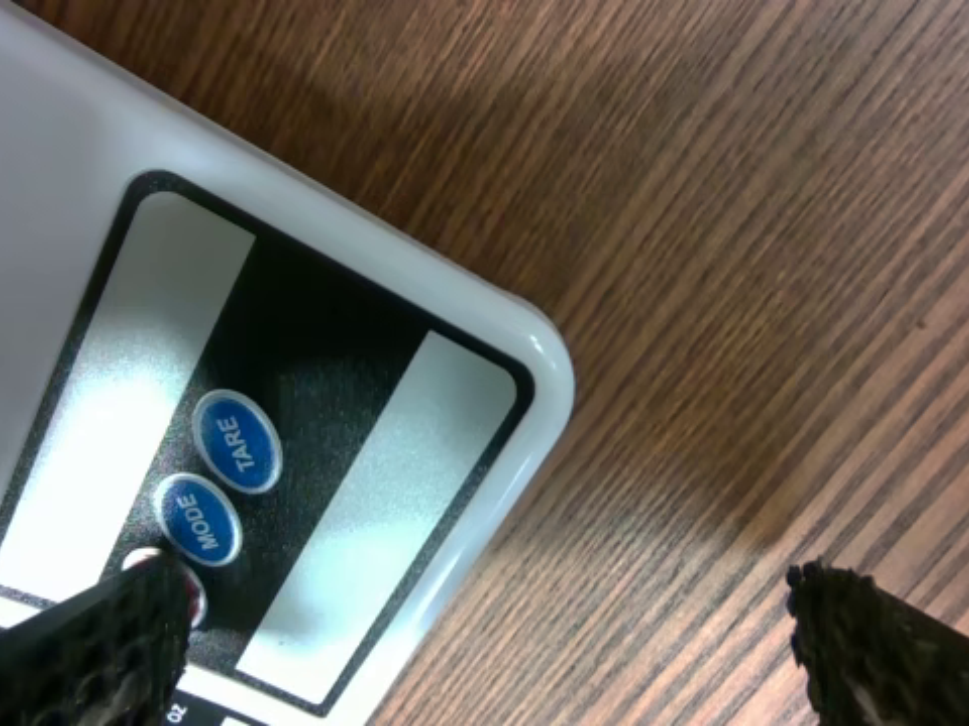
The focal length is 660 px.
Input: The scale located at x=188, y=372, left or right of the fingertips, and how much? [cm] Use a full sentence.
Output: In the left-right direction, the scale located at x=188, y=372 is displaced from the claw by 4.0 cm left.
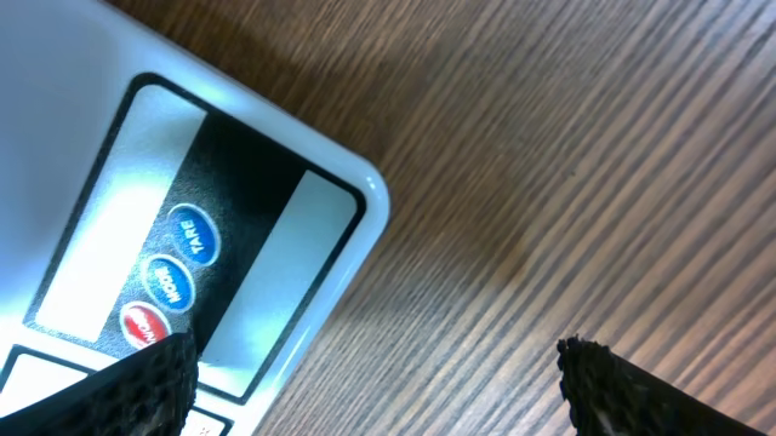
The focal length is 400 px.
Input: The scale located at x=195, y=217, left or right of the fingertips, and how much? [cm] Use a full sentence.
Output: In the left-right direction, the scale located at x=195, y=217 is displaced from the claw by 4.3 cm left.
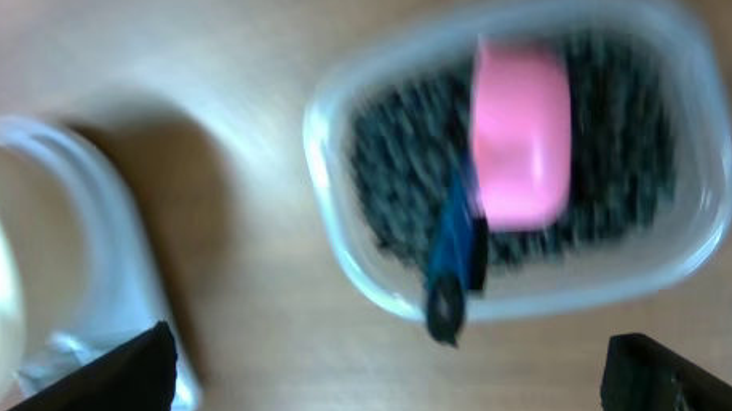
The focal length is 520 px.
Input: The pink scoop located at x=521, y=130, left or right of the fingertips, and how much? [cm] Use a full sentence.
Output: In the left-right direction, the pink scoop located at x=521, y=130 is displaced from the claw by 4.5 cm right.
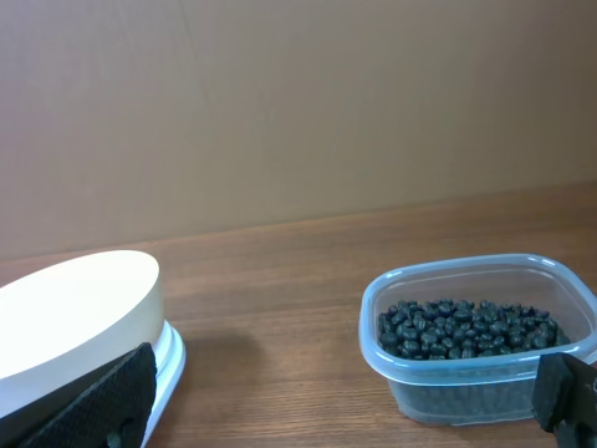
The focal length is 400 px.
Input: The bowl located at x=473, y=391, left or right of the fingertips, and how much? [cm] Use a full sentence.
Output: In the left-right direction, the bowl located at x=473, y=391 is displaced from the claw by 7.6 cm right.
